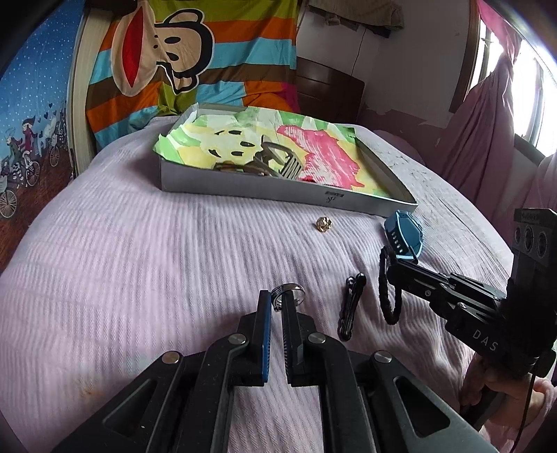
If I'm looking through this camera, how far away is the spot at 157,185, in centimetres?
Somewhere near 18.4 centimetres.
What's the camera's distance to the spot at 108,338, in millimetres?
About 74 millimetres from the camera.
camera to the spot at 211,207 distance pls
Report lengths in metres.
Estimated at 0.183 metres.
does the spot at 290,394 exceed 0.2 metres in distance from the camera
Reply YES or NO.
NO
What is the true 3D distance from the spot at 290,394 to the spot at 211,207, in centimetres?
Around 15.7 centimetres.
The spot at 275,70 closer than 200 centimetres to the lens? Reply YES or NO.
YES
